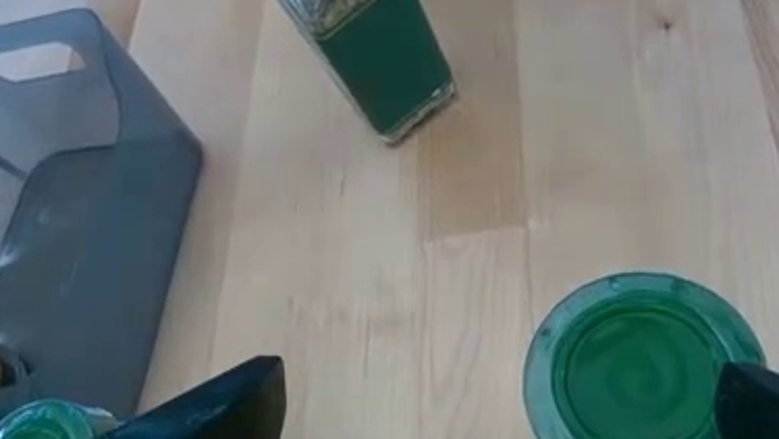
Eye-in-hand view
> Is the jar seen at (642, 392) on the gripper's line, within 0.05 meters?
Yes
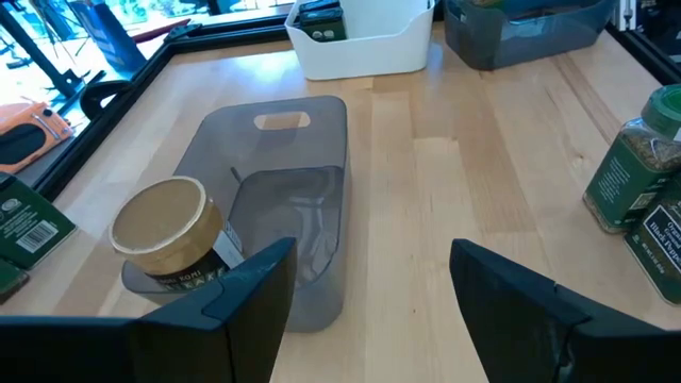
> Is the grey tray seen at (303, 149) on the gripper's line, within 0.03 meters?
No
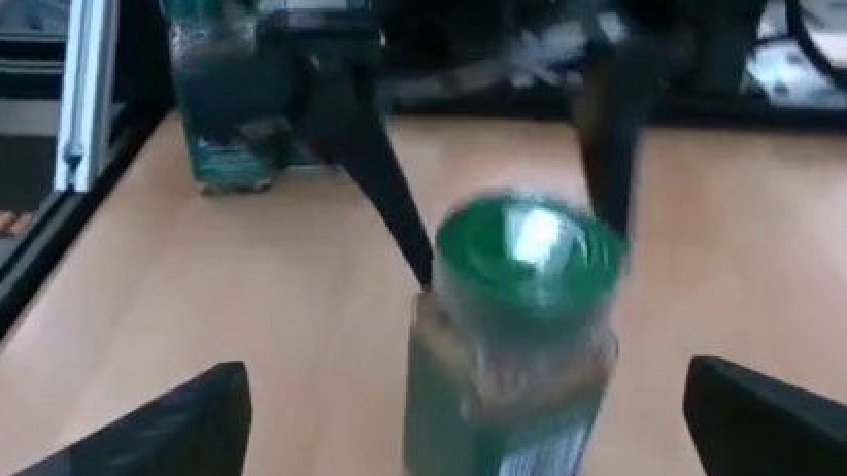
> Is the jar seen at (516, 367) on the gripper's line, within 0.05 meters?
Yes
